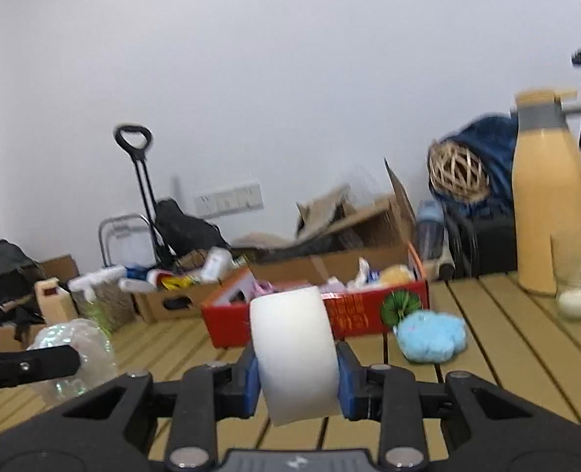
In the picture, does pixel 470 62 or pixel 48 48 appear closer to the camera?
pixel 470 62

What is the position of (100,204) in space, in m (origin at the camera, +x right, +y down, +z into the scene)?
(-0.822, -0.149, 1.438)

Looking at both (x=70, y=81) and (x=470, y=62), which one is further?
(x=70, y=81)

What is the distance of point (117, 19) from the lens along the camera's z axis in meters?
1.271

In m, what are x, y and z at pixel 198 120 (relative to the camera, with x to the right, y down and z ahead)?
(-0.343, -0.432, 1.288)

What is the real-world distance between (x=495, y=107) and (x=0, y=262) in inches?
85.03

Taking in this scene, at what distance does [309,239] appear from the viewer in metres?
0.784

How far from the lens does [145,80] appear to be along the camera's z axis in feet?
4.261

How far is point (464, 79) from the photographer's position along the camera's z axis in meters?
1.058

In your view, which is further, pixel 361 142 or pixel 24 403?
pixel 361 142

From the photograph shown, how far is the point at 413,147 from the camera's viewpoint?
1.141 metres

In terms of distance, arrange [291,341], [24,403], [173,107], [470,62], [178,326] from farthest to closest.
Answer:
[173,107] > [470,62] > [178,326] > [24,403] > [291,341]

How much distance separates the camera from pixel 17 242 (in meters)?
1.591

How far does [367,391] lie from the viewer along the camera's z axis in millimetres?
92

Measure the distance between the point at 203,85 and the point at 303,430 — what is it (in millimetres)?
1249

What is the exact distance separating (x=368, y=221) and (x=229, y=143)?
0.663m

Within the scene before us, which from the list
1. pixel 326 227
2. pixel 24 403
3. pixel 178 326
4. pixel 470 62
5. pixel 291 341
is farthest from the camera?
pixel 470 62

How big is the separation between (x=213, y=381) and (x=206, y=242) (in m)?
1.055

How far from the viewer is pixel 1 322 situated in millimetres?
939

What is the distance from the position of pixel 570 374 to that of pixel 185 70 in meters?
1.431

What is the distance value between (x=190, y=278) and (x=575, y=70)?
145.1 cm

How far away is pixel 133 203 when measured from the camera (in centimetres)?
140.4

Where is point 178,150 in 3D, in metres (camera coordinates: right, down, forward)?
(-0.423, -0.330, 1.324)
